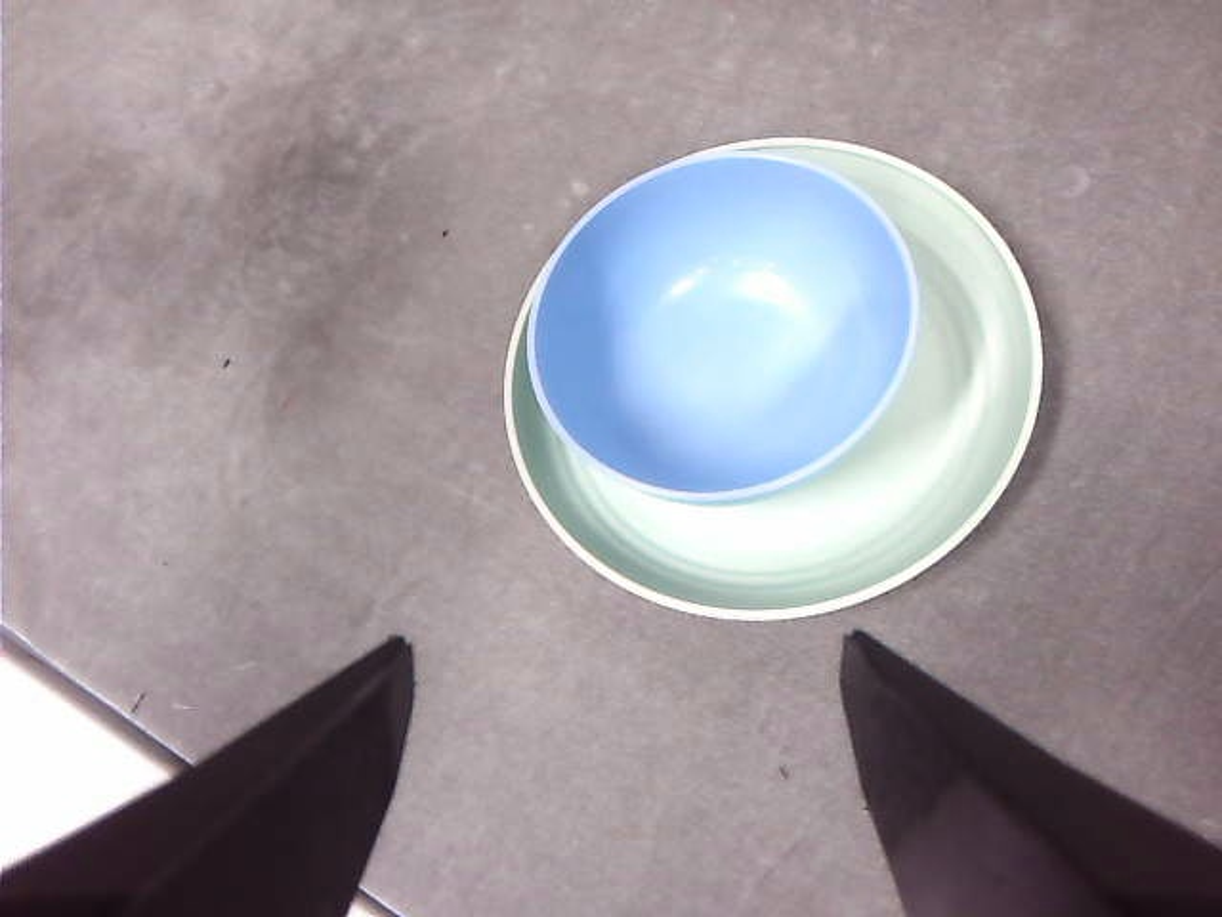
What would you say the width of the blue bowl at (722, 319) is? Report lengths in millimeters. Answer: I'd estimate 138mm.
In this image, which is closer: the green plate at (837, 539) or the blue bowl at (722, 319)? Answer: The closer one is the green plate.
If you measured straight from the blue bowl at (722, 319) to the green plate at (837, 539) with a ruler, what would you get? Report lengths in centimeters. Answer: It comes to 10.9cm.
